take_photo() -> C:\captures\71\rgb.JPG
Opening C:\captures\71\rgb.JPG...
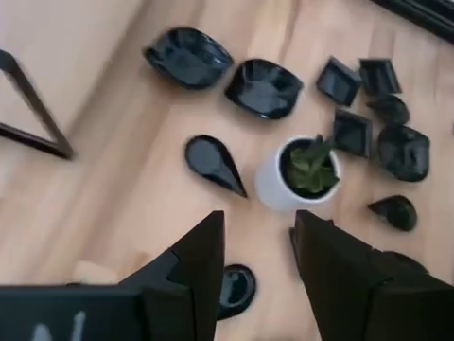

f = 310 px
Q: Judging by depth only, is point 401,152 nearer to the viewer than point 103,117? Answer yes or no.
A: No.
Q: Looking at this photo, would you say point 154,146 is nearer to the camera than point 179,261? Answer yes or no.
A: No.
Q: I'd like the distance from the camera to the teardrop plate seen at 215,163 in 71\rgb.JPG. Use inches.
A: 14.1
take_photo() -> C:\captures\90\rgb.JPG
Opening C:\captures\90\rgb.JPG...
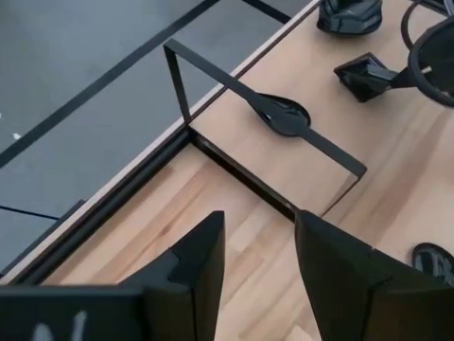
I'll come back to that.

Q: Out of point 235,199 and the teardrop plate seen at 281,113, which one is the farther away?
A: point 235,199
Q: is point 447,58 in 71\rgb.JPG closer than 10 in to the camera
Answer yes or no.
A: No.
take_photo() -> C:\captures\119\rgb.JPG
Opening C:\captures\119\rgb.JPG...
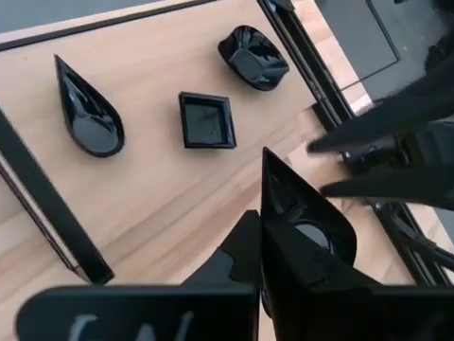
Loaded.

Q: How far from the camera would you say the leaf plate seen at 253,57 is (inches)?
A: 15.5
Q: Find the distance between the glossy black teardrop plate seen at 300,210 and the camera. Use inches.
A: 4.4
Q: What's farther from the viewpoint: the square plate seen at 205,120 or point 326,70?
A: point 326,70
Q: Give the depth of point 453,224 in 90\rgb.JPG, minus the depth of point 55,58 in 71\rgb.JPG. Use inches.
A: 2.2
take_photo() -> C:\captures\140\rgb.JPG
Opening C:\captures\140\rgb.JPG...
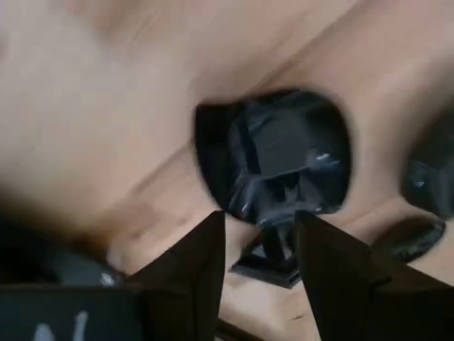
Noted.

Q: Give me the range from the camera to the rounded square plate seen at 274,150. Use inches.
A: 6.4
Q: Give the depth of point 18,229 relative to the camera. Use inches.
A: 7.5
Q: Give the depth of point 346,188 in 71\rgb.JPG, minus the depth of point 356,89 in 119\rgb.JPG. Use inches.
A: -8.4
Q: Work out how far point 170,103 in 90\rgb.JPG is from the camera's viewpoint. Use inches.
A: 59.0
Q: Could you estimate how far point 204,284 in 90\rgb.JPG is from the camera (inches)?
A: 2.7
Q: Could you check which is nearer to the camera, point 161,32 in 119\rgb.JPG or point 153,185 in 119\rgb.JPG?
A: point 153,185 in 119\rgb.JPG
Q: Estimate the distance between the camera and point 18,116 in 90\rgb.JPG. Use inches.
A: 59.3
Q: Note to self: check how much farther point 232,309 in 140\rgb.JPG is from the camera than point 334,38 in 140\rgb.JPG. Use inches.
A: 5.6
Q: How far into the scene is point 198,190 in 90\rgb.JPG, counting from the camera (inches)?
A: 16.0
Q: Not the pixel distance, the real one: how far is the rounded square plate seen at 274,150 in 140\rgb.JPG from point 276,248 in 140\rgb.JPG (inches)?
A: 3.8
